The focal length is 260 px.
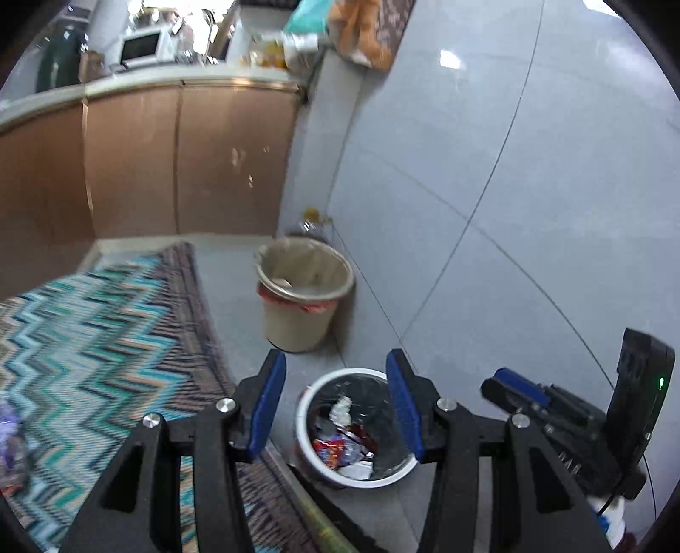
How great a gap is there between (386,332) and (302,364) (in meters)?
0.321

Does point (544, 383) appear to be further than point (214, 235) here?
No

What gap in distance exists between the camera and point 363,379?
1.701 feet

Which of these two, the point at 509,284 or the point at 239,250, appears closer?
the point at 509,284

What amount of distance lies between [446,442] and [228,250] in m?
1.221

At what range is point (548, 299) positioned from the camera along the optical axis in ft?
0.820

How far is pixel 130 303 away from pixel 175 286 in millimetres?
67

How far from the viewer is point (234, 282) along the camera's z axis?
3.249 ft

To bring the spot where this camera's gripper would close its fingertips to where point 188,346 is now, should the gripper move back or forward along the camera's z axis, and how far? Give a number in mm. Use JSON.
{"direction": "forward", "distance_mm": 105}

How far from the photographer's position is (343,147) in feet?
2.621

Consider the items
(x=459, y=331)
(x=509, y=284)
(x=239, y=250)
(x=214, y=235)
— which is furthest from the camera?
(x=239, y=250)

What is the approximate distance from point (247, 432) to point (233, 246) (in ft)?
3.850

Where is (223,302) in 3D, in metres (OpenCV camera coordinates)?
(-0.418, 0.058, 0.903)

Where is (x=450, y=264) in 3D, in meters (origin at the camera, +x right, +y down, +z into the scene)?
(0.196, -0.038, 0.419)

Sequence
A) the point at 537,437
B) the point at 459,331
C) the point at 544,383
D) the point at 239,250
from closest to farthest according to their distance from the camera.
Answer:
the point at 537,437, the point at 544,383, the point at 459,331, the point at 239,250

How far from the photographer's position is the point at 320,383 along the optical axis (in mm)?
470

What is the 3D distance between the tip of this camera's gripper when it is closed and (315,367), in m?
0.709

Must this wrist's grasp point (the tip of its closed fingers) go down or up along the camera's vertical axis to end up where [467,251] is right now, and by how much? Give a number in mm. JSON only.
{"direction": "up", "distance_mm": 92}

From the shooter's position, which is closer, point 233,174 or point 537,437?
point 537,437

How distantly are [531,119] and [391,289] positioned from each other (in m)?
0.458

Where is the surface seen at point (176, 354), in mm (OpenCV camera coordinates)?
(-164, 69, 225)

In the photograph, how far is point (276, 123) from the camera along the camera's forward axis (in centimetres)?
82.1

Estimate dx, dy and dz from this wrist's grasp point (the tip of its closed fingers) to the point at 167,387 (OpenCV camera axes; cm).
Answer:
(-16.0, 6.1, 6.6)

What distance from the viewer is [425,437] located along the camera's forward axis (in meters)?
0.065

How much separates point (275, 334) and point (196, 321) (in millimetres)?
533

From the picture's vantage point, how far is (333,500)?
0.483 meters

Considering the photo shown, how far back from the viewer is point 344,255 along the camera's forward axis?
825 mm
